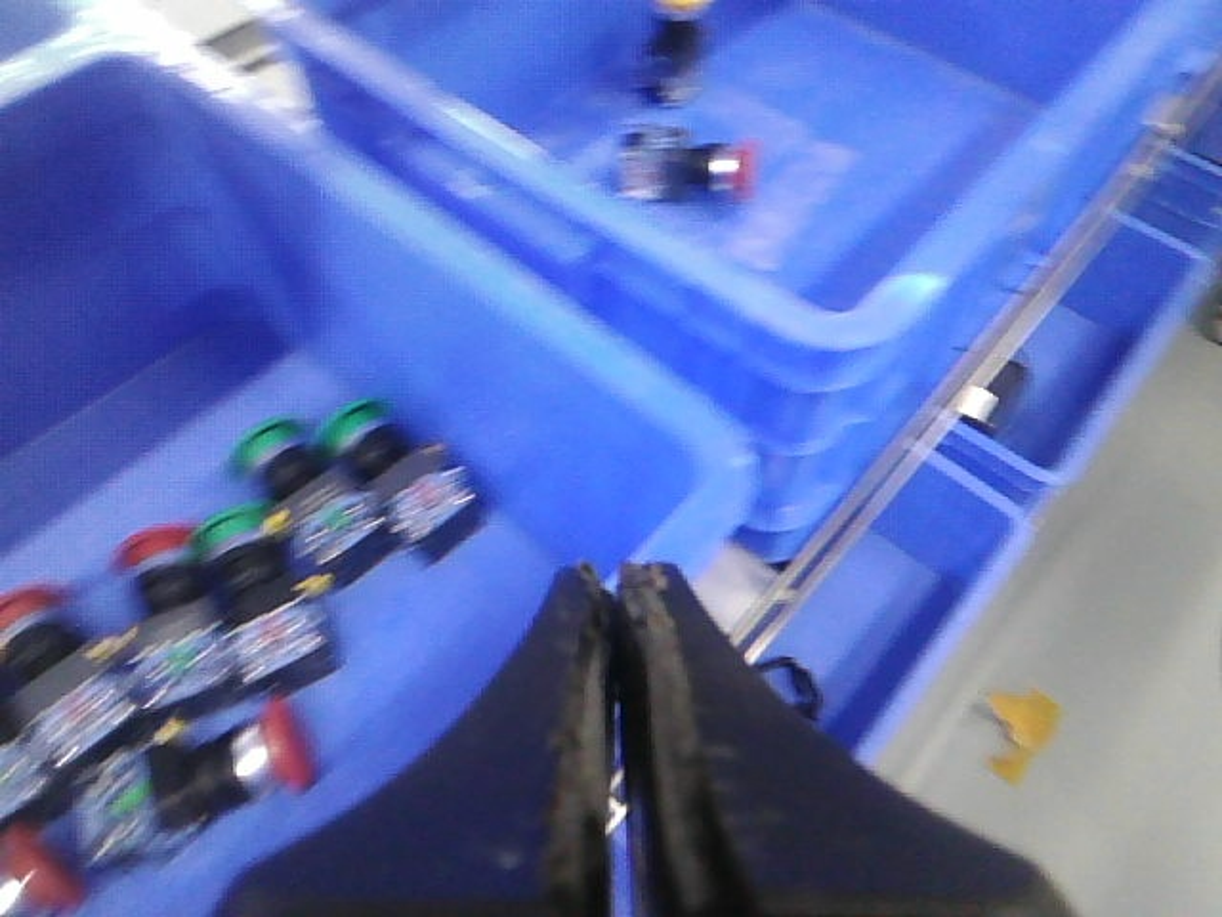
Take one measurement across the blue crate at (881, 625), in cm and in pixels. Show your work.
Physical size ≈ 26.4 cm
Edge pixels: (825, 696), (988, 487)
Apparent size = sqrt((988 - 825)^2 + (696 - 487)^2) = 265 px
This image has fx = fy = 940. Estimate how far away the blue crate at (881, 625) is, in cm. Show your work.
Depth = focal length * physical size / apparent size = 940 * 26.4 / 265 = 93.6 cm
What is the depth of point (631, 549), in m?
0.357
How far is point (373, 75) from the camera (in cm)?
37.9
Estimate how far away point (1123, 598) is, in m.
1.233
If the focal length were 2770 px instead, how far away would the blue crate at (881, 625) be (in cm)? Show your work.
Depth = focal length * physical size / apparent size = 2770 * 26.4 / 265 = 276.0 cm
